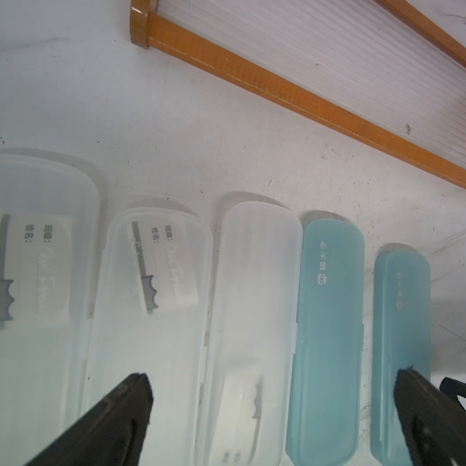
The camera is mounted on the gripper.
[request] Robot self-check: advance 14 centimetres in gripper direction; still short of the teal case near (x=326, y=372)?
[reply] No.
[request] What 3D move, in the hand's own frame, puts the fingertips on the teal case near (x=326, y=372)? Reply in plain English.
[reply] In the end effector's own frame, reaching the teal case near (x=326, y=372) takes a move of 2.4 inches to the right, 5.4 inches down and 4.2 inches forward.
